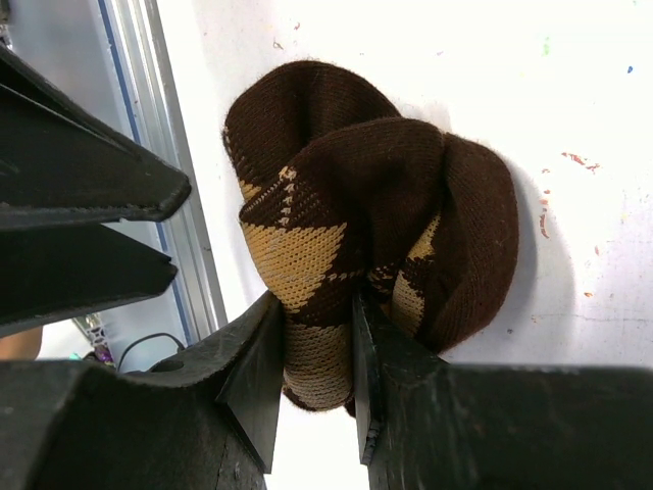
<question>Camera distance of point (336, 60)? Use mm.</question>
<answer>around 145 mm</answer>
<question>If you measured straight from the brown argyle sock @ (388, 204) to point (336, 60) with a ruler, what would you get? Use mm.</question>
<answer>around 64 mm</answer>
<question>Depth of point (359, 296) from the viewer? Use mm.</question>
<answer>around 124 mm</answer>
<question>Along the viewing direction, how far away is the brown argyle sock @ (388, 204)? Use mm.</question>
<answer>around 116 mm</answer>
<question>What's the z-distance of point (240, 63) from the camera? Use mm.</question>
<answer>around 189 mm</answer>
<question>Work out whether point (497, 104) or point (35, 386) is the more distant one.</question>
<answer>point (497, 104)</answer>
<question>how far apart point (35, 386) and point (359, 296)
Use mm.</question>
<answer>around 96 mm</answer>
